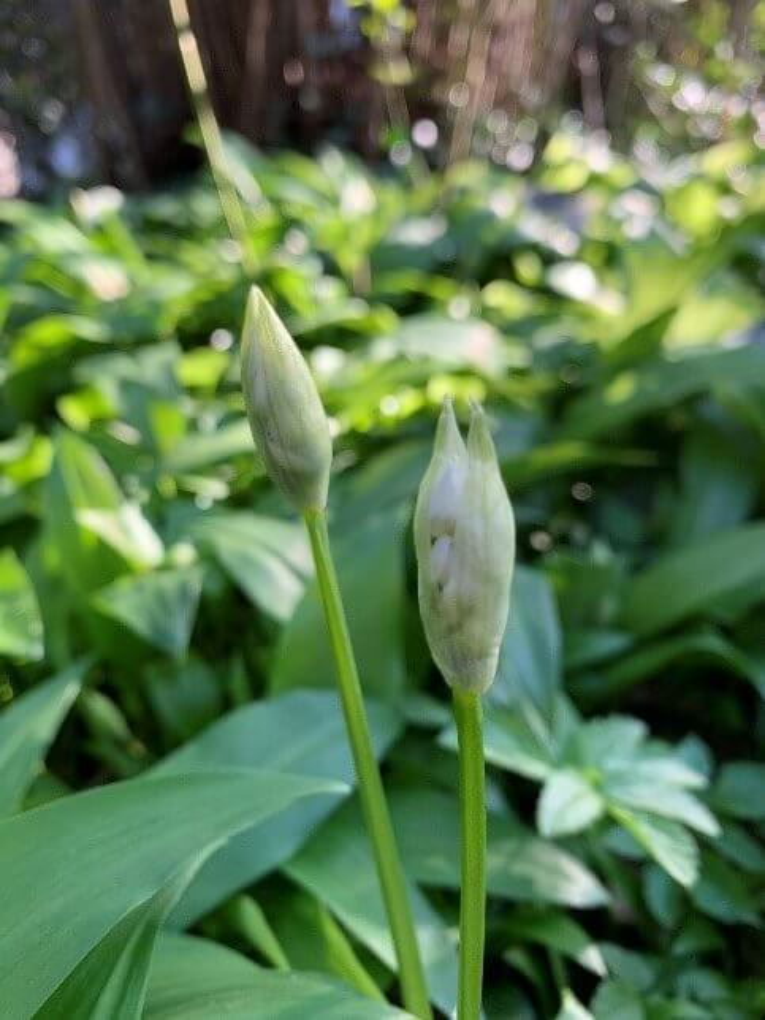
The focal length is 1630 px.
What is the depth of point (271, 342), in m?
0.189
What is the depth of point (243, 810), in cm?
21.7
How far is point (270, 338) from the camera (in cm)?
18.9
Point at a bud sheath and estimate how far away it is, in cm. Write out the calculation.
Pixel: (463, 553)
Edge pixels: (447, 401), (466, 689)
Size in pixels = sqrt((466 - 447)**2 + (689 - 401)**2) = 289 px
Actual size ~ 3.1 cm
Distance = focal length * actual size / size in pixels = 1630 * 3.1 / 289 = 17.5 cm
